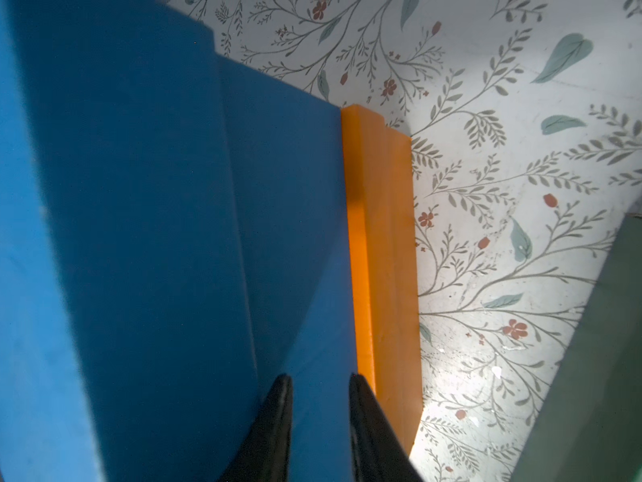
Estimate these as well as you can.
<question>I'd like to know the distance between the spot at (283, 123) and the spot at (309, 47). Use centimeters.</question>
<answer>21.9</answer>
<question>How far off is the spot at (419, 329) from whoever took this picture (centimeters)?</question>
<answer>25.4</answer>
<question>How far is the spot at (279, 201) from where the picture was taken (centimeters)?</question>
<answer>10.3</answer>
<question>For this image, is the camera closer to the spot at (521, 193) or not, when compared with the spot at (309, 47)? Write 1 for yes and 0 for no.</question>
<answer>1</answer>
